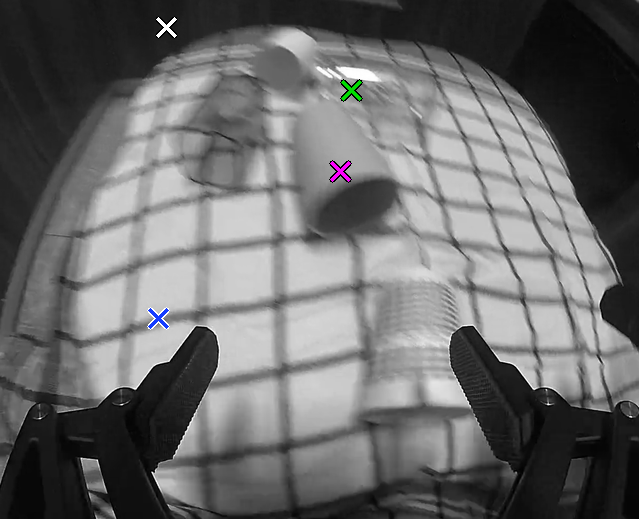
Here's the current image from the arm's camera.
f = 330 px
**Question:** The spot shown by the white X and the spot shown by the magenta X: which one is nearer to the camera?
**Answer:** I'd say the spot shown by the magenta X.

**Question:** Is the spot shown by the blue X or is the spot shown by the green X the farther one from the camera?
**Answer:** The spot shown by the green X is farther.

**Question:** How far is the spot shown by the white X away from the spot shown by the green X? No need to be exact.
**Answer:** My estimate is 85 centimeters.

